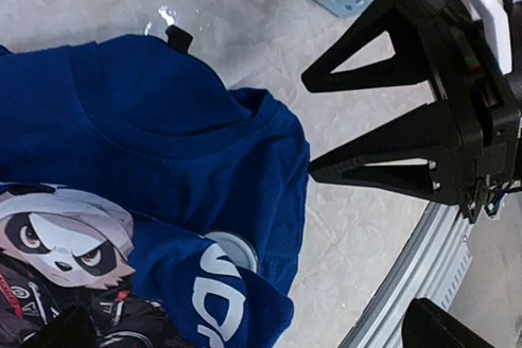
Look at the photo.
### Which way, left or right, is the correct direction to pan the camera to centre the blue T-shirt garment at (125, 121)?
left

### Gust hitting the blue T-shirt garment at (125, 121) on its centre-facing side: would it move left or right in the photo?
left

